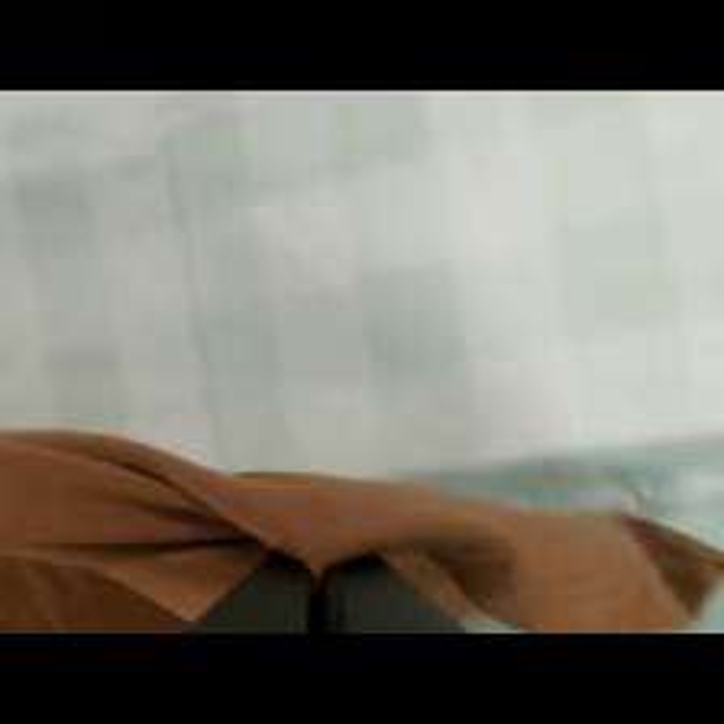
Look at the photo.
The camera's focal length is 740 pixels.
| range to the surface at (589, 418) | 12 inches |
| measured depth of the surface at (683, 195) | 11 inches |
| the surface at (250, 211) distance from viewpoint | 13 inches |
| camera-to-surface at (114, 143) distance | 14 inches |
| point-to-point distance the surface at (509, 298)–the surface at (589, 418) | 2 inches |
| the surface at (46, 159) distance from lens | 14 inches |
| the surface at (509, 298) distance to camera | 12 inches |
